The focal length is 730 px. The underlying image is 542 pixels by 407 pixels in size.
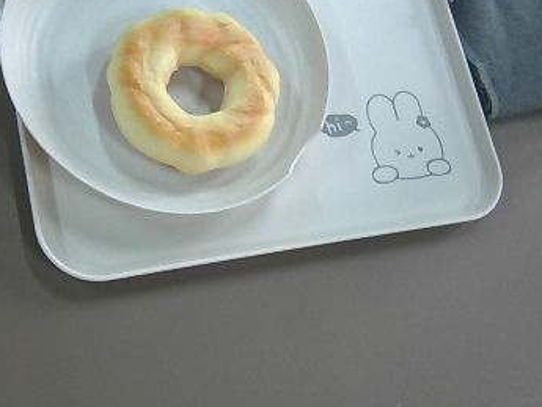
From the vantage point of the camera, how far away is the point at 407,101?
507mm

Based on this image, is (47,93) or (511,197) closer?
(47,93)

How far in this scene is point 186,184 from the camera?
42.6cm

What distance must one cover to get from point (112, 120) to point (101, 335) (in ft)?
0.411

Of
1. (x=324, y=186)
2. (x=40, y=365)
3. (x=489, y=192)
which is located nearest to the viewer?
(x=40, y=365)

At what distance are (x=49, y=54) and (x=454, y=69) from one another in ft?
0.905

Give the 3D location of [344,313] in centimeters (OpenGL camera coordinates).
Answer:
(4.4, -6.6, -44.4)

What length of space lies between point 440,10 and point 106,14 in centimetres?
23.8

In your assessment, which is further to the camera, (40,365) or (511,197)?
(511,197)

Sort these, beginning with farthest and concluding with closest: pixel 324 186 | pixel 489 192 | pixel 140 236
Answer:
pixel 489 192, pixel 324 186, pixel 140 236

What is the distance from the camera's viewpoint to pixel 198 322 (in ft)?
1.346

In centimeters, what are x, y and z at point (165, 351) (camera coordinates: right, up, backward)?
(-5.8, -8.2, -39.9)

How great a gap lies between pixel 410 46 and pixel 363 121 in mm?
73

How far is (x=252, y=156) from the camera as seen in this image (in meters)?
0.447

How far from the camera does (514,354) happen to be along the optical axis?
476 mm

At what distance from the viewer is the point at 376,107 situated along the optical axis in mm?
497

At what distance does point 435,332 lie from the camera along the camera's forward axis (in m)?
0.461

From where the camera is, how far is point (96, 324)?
39.0 cm

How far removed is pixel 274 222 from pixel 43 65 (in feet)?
0.539

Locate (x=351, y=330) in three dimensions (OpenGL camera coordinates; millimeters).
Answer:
(48, -77, -442)

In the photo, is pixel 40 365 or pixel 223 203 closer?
pixel 40 365

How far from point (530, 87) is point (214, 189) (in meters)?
0.249

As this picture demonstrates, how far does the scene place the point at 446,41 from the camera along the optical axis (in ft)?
1.737
